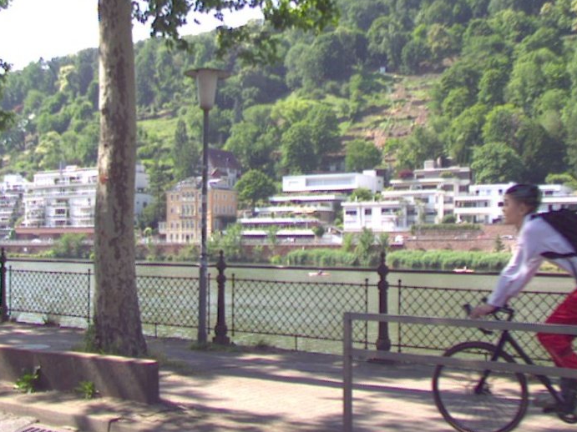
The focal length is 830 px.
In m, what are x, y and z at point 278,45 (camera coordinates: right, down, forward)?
(-0.20, -2.79, 14.17)

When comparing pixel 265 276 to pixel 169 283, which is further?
pixel 169 283

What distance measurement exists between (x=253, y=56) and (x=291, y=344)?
5558 mm

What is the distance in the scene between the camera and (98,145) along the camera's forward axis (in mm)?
9486

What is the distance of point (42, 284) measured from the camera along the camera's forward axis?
45.4 ft

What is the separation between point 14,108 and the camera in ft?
68.2

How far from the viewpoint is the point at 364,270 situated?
1032 cm

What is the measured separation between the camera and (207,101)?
11.3 m

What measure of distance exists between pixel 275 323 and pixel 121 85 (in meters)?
3.72

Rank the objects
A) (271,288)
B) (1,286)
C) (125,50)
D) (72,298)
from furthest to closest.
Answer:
(1,286), (72,298), (271,288), (125,50)

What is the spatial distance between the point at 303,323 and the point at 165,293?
243 cm

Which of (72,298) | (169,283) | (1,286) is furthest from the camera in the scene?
(1,286)

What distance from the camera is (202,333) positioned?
36.1ft

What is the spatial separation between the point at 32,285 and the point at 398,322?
686 centimetres

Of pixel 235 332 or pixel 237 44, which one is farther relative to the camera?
pixel 237 44

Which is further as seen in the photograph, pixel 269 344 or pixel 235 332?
pixel 235 332

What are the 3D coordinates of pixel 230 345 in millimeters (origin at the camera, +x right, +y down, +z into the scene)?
(-739, 1577, 10352)

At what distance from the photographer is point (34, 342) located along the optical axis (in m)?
10.1

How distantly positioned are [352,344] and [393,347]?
725 millimetres

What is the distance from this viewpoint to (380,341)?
10733mm

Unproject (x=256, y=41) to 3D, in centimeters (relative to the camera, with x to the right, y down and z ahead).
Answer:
(-56, -284, 1404)

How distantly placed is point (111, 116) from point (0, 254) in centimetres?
608

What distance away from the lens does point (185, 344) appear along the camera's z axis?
10.3m
